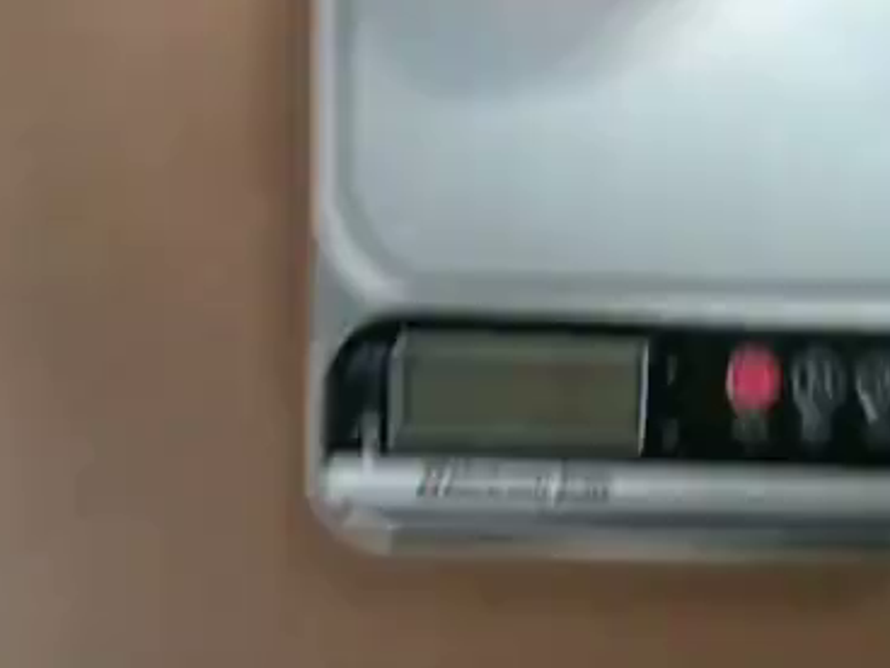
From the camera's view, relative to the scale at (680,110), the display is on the left.
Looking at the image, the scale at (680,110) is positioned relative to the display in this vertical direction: up.
